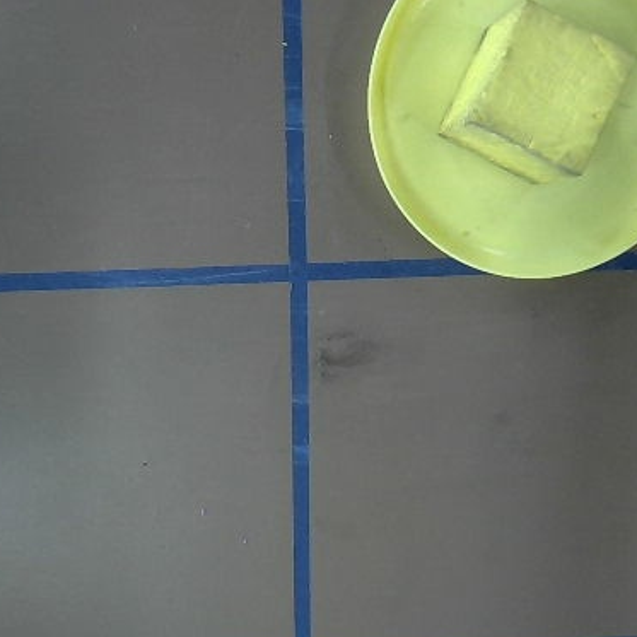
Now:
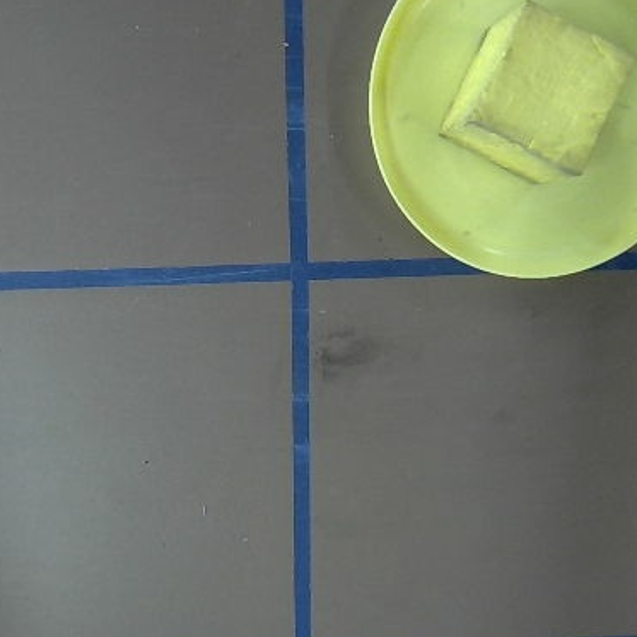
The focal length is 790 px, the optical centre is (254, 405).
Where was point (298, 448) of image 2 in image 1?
[297, 449]
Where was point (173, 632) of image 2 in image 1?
[172, 634]
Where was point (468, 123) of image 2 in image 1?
[468, 123]
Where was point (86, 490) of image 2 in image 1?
[84, 493]
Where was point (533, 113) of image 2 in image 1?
[533, 113]
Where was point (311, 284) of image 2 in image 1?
[310, 285]
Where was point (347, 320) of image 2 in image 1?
[346, 321]
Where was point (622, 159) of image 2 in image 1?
[622, 159]
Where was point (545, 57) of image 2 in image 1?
[545, 56]
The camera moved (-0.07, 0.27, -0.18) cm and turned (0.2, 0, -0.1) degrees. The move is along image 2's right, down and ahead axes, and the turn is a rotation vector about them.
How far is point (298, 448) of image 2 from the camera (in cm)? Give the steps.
Match in image 1: (297, 449)
Lens distortion: small
With the camera's turn undone = (297, 449) rotated by (-0.2, 0, 0.1) degrees = (297, 452)
Disparity in y = 452 - 448 = 4 px, too small to triangulate
Estimated depth ~ 47.3 cm
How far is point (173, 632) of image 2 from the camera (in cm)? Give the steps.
Match in image 1: (172, 634)
Lens distortion: small
With the camera's turn undone = (172, 634) rotated by (-0.2, 0, 0.1) degrees = (172, 637)
Disparity in y = 637 - 632 = 5 px, too small to triangulate
Estimated depth ~ 49.8 cm
